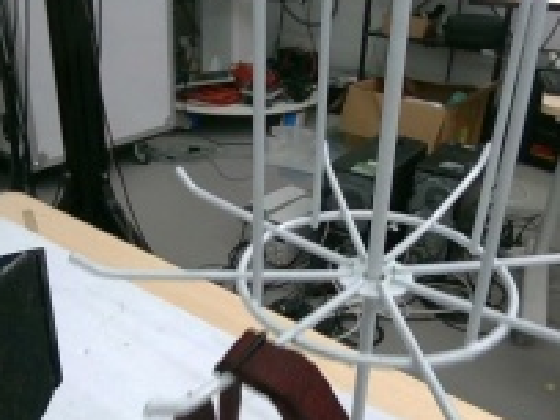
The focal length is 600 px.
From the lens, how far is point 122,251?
665mm

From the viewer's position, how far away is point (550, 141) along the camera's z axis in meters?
2.662

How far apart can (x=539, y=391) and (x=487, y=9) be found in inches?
78.11

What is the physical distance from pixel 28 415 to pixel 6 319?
0.016 m

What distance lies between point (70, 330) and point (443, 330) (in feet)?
4.656

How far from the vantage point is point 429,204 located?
1.755 m

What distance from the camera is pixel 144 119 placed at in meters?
2.699

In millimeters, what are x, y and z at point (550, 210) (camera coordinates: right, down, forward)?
(771, 2, 1709)

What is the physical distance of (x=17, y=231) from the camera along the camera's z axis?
0.657 meters

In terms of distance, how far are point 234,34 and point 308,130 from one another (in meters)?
0.621

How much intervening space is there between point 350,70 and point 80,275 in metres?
3.124

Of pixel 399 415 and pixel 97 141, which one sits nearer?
pixel 399 415

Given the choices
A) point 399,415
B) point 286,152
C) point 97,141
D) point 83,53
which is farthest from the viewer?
point 286,152

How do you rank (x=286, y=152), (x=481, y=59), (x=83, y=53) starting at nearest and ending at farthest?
(x=83, y=53) < (x=286, y=152) < (x=481, y=59)

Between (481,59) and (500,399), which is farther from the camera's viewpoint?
(481,59)

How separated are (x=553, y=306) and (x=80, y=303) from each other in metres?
1.593

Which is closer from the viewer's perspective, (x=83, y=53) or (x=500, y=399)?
(x=83, y=53)

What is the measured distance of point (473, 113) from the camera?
8.395 feet

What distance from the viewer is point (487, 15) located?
281.5 cm

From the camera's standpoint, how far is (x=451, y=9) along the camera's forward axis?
317.4 cm

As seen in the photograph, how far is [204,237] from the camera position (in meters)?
2.116

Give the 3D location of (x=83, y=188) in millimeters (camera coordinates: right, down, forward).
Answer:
(-510, -55, 1551)

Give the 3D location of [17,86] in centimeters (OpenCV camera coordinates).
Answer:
(-58.5, -27.4, 134.0)
